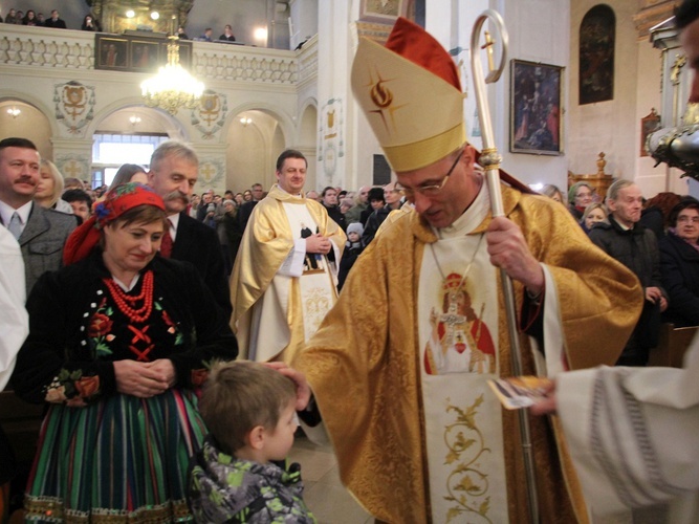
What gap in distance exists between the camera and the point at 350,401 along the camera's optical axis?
6.60ft

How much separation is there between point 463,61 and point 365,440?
744 centimetres

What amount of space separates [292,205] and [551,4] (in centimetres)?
520

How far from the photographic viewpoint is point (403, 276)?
84.2 inches

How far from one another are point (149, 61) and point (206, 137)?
8.89 feet

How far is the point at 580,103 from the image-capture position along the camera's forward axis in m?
17.7

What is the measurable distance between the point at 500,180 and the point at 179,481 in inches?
57.3

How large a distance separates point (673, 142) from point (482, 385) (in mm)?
6586

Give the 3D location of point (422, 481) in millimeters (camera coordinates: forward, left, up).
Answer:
(2036, -227, -679)

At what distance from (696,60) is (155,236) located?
1.74 m

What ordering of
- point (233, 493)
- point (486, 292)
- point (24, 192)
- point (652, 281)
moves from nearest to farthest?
1. point (233, 493)
2. point (486, 292)
3. point (24, 192)
4. point (652, 281)

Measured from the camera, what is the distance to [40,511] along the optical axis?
210 centimetres

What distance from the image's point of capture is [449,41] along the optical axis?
8949mm

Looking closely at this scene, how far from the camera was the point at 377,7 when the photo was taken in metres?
13.5

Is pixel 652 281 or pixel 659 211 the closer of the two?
pixel 652 281

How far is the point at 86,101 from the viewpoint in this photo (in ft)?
59.5

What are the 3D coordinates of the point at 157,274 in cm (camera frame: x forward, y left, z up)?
(237, 69, -4)

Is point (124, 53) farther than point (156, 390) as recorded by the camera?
Yes

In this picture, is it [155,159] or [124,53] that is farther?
[124,53]

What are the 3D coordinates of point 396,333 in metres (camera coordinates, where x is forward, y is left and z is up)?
(2.11, -0.15, -0.23)

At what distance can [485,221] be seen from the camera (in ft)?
6.69

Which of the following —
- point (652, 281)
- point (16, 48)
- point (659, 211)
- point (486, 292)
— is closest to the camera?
point (486, 292)

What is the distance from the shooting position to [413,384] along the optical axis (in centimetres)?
205
